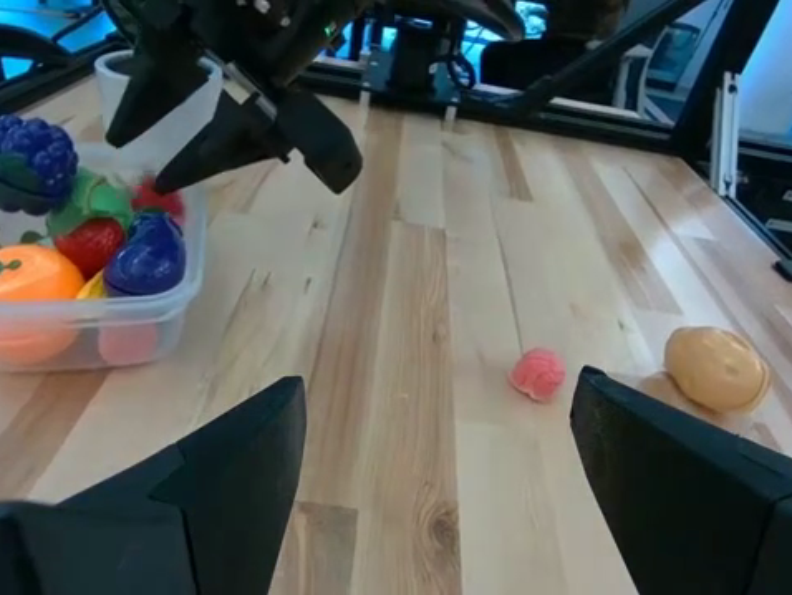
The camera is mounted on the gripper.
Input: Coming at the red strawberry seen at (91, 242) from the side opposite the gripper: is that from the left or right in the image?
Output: left
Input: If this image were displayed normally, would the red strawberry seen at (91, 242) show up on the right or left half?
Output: left
